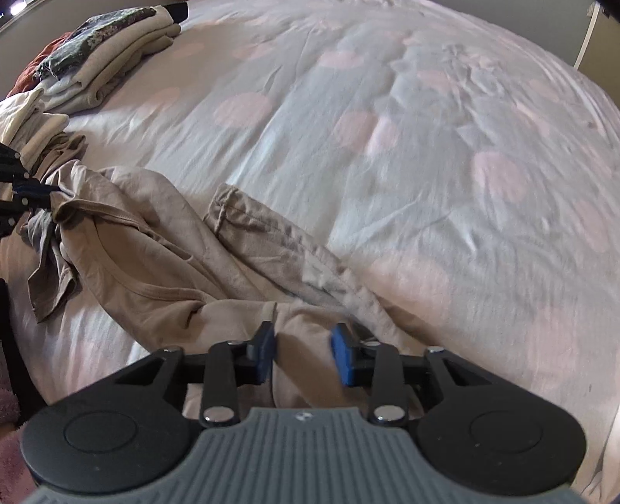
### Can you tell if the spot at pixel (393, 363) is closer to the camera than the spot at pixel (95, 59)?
Yes.

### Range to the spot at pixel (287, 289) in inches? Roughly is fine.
7

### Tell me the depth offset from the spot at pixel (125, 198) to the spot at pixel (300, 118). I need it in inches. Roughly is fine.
4

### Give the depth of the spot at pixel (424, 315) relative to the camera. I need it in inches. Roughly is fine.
8

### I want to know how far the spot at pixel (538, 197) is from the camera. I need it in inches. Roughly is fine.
9

